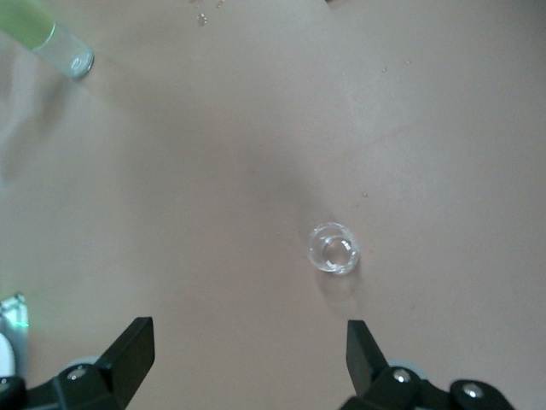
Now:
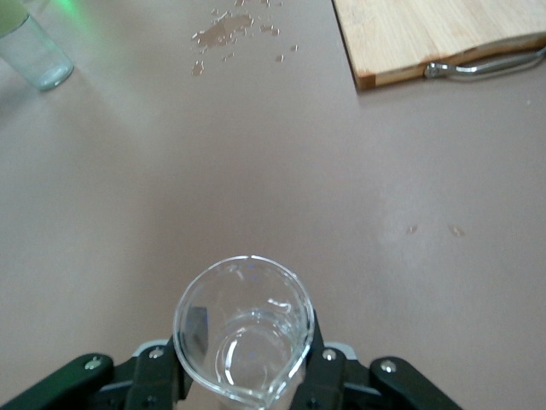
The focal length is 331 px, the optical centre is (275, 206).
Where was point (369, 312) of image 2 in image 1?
[376, 117]
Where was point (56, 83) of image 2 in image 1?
[88, 68]
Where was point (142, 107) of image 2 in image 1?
[174, 61]
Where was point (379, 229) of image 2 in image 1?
[367, 76]
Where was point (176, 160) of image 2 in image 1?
[223, 86]
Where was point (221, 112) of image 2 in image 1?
[237, 45]
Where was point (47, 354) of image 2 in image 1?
[208, 213]
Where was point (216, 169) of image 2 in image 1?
[254, 81]
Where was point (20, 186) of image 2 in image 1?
[116, 145]
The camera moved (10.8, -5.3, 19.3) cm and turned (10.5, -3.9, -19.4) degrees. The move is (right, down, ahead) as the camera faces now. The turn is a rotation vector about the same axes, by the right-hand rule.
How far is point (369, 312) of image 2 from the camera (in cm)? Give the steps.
In image 1: (376, 117)
Lens distortion: small
With the camera's turn undone = (376, 117) rotated by (-10.5, 3.9, 19.4) degrees = (412, 219)
Shift in y = 219 - 312 = -93 px
Pixels from centre = 219 - 206 = 13 px
Depth = (focal length * move down - pixels from centre * move ahead) / shift = (331 * (-5.3) - 13 * 19.3) / (-93) = (-1754.3 - 250.9) / (-93) = -2005.2 / (-93) = 21.6 cm
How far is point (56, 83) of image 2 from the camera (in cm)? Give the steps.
In image 1: (88, 68)
Lens distortion: small
With the camera's turn undone = (88, 68) rotated by (-10.5, 3.9, 19.4) degrees = (168, 92)
Shift in x = 168 - 56 = 112 px
Pixels from centre = 168 - 275 = -107 px
Depth = (focal length * move right - pixels from centre * move ahead) / shift = (331 * 10.8 - (-107) * 19.3) / 112 = (3574.8 - (-2065.1)) / 112 = 5639.9 / 112 = 50.4 cm
